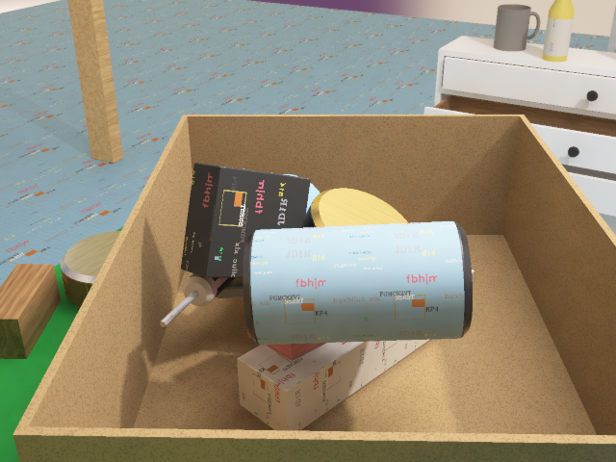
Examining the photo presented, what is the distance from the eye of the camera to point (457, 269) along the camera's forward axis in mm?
381

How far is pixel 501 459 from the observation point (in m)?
0.291

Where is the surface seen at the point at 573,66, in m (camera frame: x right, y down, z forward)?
(0.685, -0.424, 1.888)

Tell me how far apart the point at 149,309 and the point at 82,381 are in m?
0.143

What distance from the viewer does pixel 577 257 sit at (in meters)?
0.491

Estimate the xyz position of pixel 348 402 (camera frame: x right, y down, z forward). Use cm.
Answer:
(2.7, 11.4, 48.1)

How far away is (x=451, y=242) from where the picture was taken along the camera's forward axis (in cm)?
38.9

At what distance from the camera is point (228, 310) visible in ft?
1.895

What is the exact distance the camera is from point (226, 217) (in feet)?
1.499

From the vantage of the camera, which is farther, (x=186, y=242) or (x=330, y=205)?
(x=330, y=205)

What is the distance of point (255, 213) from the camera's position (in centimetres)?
47.3

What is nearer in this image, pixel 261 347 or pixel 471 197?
pixel 261 347

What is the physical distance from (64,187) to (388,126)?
2.164 m

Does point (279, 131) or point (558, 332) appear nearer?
point (558, 332)

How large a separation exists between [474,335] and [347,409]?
0.422 feet

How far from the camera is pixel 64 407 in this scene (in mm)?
336

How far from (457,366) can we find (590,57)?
1.683 m

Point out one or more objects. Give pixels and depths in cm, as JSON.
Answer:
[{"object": "can", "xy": [358, 283], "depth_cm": 38.4}, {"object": "box", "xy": [236, 215], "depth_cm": 46.2}, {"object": "block", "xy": [19, 311], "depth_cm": 52.0}]
